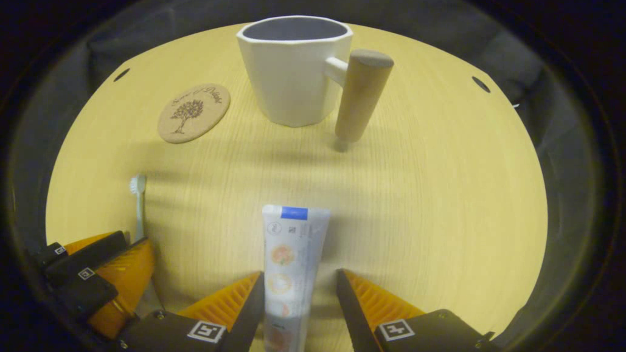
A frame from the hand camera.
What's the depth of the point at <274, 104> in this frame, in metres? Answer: around 0.155 m
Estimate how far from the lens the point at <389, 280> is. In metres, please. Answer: around 0.143 m
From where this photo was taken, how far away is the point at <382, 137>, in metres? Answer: around 0.184 m
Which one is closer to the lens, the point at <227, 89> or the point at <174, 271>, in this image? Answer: the point at <174, 271>
